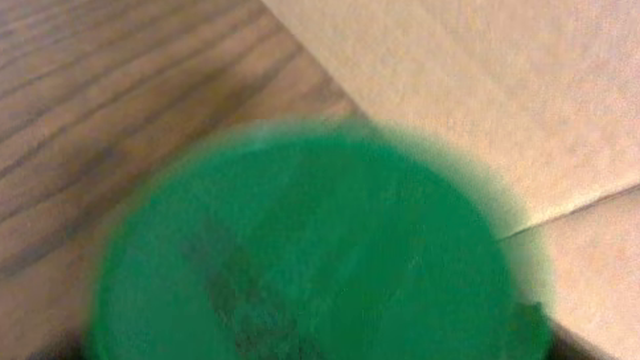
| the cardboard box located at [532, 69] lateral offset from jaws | 68 millimetres right |
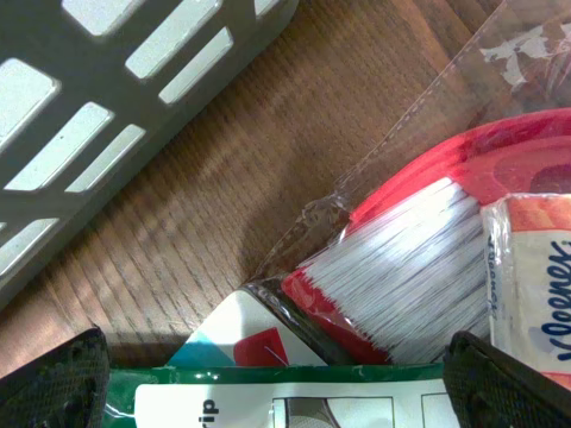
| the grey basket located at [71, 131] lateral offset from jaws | 44 millimetres left |
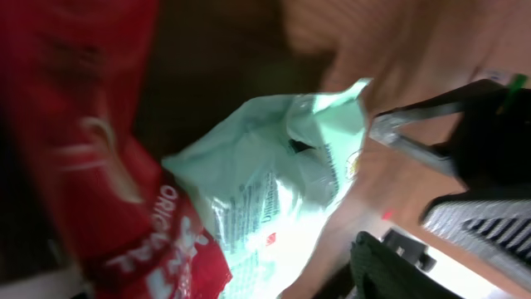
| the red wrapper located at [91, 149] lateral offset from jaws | 38 millimetres left |
